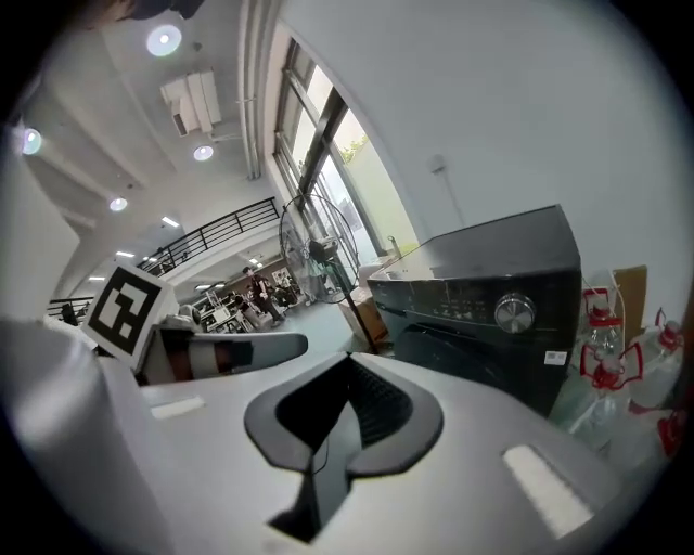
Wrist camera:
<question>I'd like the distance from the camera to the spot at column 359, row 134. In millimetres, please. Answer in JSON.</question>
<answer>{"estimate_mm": 1493}</answer>
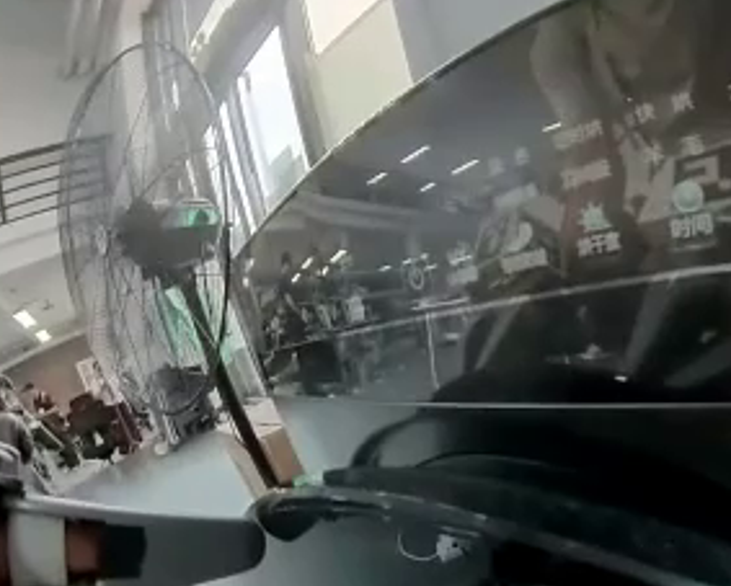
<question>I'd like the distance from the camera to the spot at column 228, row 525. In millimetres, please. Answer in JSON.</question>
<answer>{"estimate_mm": 145}</answer>
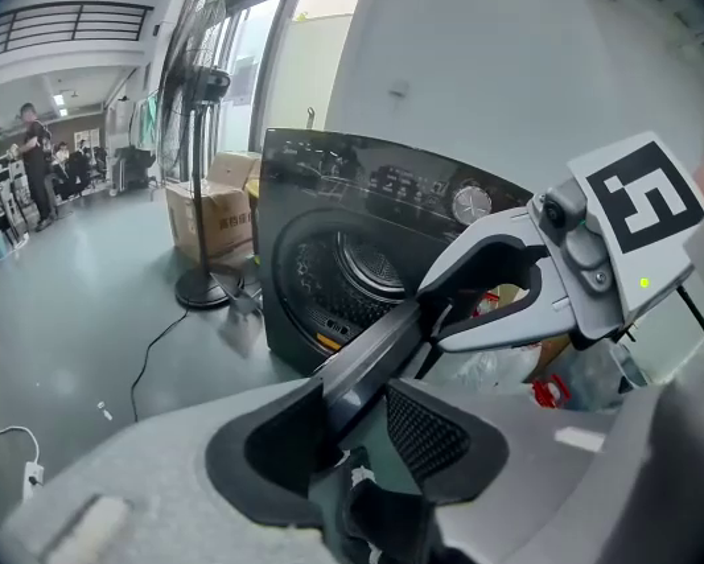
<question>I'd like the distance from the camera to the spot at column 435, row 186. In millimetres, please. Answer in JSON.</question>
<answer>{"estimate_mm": 287}</answer>
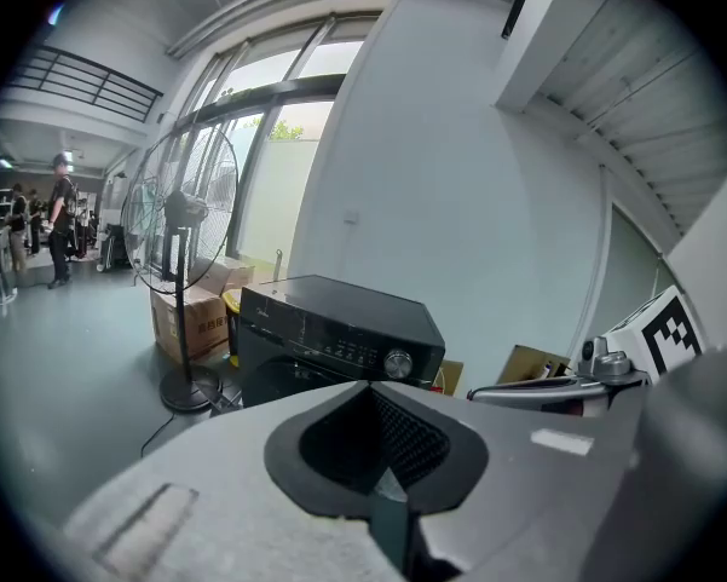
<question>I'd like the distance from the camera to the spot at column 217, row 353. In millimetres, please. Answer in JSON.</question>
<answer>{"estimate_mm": 1131}</answer>
